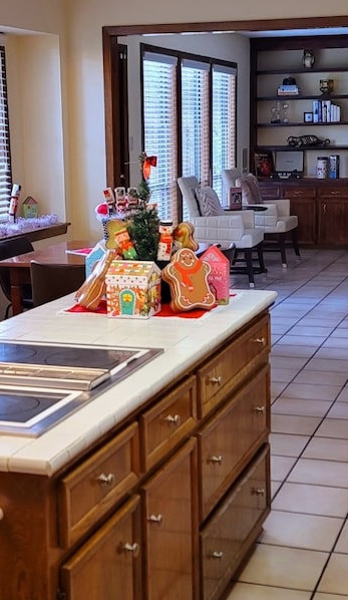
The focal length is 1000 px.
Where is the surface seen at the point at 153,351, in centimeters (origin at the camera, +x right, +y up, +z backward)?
(-5, -13, -254)

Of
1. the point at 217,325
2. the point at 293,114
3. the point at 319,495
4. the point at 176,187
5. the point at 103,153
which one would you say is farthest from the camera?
the point at 293,114

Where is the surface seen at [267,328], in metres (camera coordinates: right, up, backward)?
(0.31, -0.10, -3.37)

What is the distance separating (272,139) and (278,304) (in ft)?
16.4

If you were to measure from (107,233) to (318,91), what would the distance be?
9493 mm

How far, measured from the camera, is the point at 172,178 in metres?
10.1

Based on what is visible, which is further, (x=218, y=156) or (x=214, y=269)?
(x=218, y=156)

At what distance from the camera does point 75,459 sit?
6.14 ft

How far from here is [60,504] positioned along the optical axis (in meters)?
1.81

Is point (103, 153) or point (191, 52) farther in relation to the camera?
point (191, 52)

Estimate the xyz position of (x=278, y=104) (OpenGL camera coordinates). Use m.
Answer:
(1.29, 2.41, -12.50)

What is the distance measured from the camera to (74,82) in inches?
288

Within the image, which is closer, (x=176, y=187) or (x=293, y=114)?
(x=176, y=187)

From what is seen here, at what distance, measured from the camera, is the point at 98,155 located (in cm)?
734

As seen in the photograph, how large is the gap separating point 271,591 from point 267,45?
395 inches

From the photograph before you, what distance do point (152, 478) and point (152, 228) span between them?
1096mm

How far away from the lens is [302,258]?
10947 mm

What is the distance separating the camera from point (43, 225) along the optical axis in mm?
7030

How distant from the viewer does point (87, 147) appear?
7.35 m

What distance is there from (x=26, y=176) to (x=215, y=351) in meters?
4.83

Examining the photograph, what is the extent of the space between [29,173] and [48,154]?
21 cm

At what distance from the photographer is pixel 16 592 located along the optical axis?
5.91ft

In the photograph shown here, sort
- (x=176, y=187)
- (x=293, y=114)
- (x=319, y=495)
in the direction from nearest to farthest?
1. (x=319, y=495)
2. (x=176, y=187)
3. (x=293, y=114)
